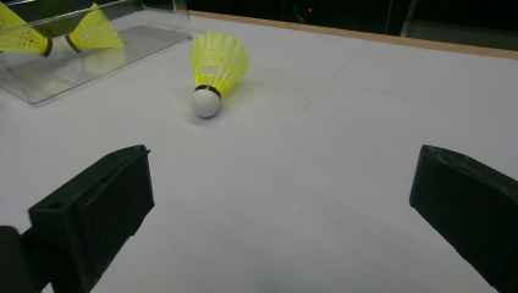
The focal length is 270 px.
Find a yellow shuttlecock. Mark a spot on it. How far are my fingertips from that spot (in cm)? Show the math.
Where the fingertips would meet: pixel (279, 162), depth: about 11.2 cm
Yellow shuttlecock: pixel (94, 34), depth: about 31.1 cm
Ahead = object depth - fingertip depth = 31.1 - 11.2 = 19.9 cm
Right of the fingertips: about -20.2 cm
Down from the fingertips: about -13.8 cm
Total distance = sqrt(ahead^2 + right^2 + down^2) = sqrt(19.9^2 + (-20.2)^2 + (-13.8)^2) = 31.5 cm
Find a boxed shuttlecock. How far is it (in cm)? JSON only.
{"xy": [71, 39], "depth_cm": 29.0}
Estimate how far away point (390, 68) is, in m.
0.321
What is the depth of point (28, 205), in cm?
18.2
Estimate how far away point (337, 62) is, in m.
0.341
